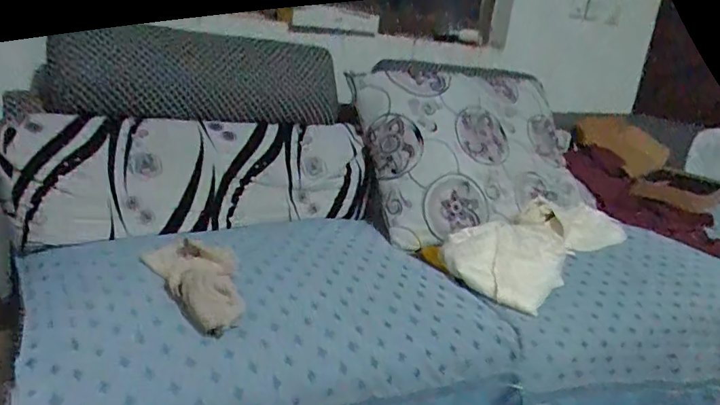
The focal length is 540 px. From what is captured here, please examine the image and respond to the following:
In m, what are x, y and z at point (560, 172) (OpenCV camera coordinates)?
(0.658, -0.097, 1.756)

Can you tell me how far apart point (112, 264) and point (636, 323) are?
1.168 meters

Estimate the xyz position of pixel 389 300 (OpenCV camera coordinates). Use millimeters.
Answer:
(59, 196, 1067)

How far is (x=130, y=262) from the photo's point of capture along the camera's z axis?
1040 millimetres

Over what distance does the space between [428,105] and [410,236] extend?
1.240 ft

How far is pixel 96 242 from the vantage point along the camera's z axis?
1.136 m

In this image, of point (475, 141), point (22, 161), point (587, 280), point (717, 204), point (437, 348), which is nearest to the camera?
point (437, 348)

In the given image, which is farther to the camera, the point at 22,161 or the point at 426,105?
the point at 426,105

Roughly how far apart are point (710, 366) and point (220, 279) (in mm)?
1283

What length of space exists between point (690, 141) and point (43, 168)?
7.648 ft

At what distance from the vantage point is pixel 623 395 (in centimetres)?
121.4

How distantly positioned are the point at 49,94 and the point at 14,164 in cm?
17.1

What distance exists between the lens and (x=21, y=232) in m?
1.179

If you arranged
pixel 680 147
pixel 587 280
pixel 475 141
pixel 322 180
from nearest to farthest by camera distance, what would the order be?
1. pixel 587 280
2. pixel 322 180
3. pixel 475 141
4. pixel 680 147

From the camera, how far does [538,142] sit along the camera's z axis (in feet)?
5.734

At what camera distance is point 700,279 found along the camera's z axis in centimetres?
144.4

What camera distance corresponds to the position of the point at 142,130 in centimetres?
119.0

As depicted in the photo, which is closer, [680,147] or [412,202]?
[412,202]

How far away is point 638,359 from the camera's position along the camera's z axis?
1252 millimetres

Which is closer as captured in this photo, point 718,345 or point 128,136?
point 128,136

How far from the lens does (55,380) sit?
0.789m

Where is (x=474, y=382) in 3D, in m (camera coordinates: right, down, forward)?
(0.226, 0.356, 1.057)

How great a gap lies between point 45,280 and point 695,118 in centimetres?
235.2
